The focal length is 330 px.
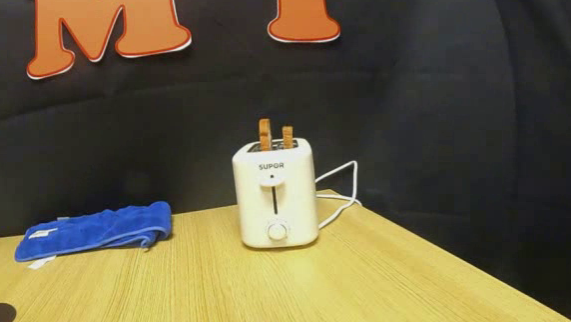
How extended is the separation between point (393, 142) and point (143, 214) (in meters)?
0.64

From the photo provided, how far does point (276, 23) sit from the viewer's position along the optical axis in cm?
63.9

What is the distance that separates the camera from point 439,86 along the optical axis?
699mm

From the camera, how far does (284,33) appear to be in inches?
25.62

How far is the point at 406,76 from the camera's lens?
0.75 m

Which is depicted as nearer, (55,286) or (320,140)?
(55,286)

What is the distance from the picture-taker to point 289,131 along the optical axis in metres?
0.56

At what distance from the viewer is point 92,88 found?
22.35 inches

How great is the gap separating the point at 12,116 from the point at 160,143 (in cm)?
37.3

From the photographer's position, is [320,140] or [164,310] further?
[320,140]

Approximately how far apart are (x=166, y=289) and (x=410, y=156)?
2.148 ft

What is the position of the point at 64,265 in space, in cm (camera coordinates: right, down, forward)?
(-39.2, 20.7, 43.9)

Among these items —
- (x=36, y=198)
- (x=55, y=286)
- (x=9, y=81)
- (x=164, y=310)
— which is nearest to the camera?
(x=164, y=310)

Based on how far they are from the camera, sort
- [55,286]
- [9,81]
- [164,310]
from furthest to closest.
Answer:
[9,81]
[55,286]
[164,310]

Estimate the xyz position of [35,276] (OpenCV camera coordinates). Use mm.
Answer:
(-423, 217, 385)

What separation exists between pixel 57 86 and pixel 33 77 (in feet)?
0.23

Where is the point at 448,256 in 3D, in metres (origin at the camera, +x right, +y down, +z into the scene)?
(0.242, 0.145, 0.398)

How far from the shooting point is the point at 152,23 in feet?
1.85

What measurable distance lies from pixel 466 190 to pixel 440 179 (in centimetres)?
7.6

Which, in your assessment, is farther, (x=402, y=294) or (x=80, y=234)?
(x=80, y=234)

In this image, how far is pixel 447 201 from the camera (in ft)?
2.39

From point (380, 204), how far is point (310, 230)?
40.6 centimetres

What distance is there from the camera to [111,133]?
606 mm
